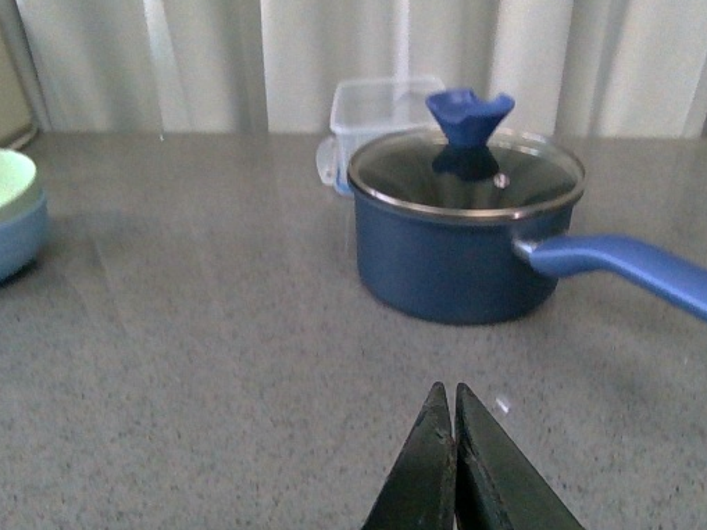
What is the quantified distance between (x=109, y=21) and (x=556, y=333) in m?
0.700

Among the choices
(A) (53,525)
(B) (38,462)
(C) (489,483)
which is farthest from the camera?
(B) (38,462)

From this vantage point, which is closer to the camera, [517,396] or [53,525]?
[53,525]

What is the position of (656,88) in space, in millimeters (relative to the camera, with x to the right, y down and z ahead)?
(405, -237, 713)

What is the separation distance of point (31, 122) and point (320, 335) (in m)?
0.634

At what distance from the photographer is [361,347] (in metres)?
0.372

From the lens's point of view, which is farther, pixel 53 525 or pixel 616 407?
pixel 616 407

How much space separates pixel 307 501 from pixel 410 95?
1.959ft

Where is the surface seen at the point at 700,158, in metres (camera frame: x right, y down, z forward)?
(0.435, -0.133, 0.663)

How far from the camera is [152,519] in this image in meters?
0.268

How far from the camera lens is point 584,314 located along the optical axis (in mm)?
394

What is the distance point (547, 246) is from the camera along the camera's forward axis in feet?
1.065

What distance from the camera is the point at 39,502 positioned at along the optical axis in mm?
279

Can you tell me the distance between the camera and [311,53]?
2.393 ft

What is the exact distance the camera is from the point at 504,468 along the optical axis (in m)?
0.075

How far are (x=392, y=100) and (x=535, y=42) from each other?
198mm

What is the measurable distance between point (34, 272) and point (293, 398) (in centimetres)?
27.7

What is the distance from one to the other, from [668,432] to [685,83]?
591 millimetres

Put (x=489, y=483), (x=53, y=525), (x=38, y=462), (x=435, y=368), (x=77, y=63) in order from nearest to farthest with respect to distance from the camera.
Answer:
(x=489, y=483), (x=53, y=525), (x=38, y=462), (x=435, y=368), (x=77, y=63)

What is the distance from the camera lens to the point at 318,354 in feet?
1.209

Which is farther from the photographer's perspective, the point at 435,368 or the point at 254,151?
the point at 254,151

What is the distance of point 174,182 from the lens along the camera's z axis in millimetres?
636

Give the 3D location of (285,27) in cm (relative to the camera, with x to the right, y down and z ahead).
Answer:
(-8.5, -30.2, 70.9)
